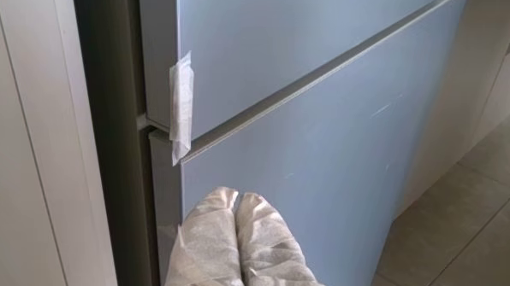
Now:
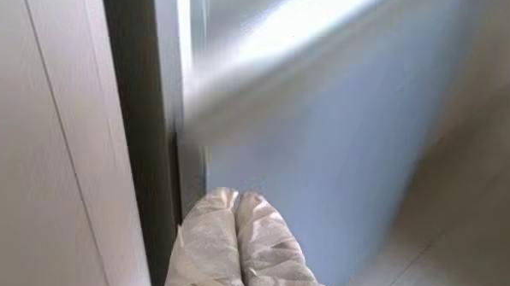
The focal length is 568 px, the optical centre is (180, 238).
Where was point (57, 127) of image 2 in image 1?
[23, 121]
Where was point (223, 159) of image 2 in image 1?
[201, 168]
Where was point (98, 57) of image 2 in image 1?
[68, 48]
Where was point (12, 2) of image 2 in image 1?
out of view
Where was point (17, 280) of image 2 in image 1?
out of view
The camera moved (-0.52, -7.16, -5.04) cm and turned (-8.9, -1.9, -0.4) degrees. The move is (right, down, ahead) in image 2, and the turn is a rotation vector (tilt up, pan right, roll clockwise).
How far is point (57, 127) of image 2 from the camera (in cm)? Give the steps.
In image 1: (23, 121)
Lens distortion: small
Corrected for the turn = (23, 121) rotated by (8.9, 1.9, 0.4) degrees = (38, 26)
Disparity in y = 26 - 127 = -101 px
Pixels from centre = 26 - 238 = -212 px
Depth = (focal length * move down - pixels from centre * move ahead) / disparity = (568 * (-7.16) - (-212) * (-5.04)) / (-101) = (-4066.88 - 1068.48) / (-101) = -5135.36 / (-101) = 50.8 cm
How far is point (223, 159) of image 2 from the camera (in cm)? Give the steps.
In image 1: (201, 168)
Lens distortion: small
Corrected for the turn = (201, 168) rotated by (8.9, 1.9, 0.4) degrees = (222, 76)
Disparity in y = 76 - 159 = -83 px
Pixels from centre = 76 - 238 = -162 px
Depth = (focal length * move down - pixels from centre * move ahead) / disparity = (568 * (-7.16) - (-162) * (-5.04)) / (-83) = (-4066.88 - 816.48) / (-83) = -4883.36 / (-83) = 58.8 cm
